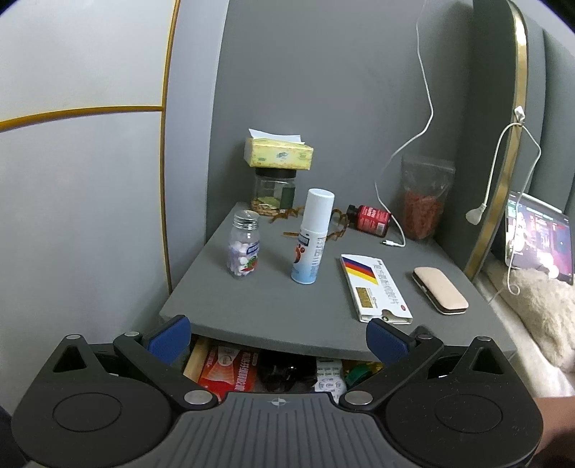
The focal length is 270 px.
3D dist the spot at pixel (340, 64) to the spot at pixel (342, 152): 0.219 metres
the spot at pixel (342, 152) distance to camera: 0.598 metres
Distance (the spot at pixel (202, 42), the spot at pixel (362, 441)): 0.650 metres
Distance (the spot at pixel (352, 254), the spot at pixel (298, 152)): 0.230 metres
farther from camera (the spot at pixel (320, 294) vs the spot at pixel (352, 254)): the spot at pixel (352, 254)
